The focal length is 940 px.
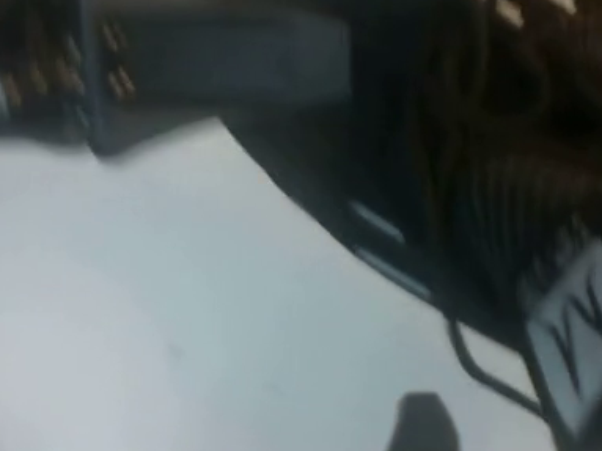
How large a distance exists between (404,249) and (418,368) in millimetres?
259

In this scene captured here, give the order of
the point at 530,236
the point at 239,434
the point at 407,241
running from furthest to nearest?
the point at 239,434, the point at 407,241, the point at 530,236

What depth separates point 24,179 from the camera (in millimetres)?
700

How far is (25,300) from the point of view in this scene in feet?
2.191

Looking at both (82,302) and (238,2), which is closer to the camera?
(238,2)

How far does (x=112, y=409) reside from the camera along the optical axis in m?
0.600

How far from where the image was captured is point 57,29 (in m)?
0.264

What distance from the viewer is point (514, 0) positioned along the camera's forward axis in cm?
23.6

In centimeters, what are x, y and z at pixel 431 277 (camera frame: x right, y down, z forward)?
(3.5, 1.4, 25.5)

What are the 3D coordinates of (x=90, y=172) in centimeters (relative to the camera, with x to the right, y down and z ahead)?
(-14.5, -3.7, 67.0)

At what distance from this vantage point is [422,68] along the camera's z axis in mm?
245

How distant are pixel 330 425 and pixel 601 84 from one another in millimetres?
336

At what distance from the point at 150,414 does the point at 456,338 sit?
20.4 centimetres

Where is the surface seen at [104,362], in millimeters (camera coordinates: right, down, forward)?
(-126, 89, 615)

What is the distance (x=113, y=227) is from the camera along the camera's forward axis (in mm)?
648

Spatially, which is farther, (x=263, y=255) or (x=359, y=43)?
(x=263, y=255)

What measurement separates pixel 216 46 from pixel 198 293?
346 millimetres

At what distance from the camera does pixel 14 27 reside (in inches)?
10.10

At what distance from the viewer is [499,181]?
22.4cm

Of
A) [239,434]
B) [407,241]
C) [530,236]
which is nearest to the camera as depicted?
[530,236]

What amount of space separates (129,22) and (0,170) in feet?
1.593

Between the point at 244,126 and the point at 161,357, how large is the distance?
33.9 centimetres

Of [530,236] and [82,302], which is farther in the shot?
[82,302]
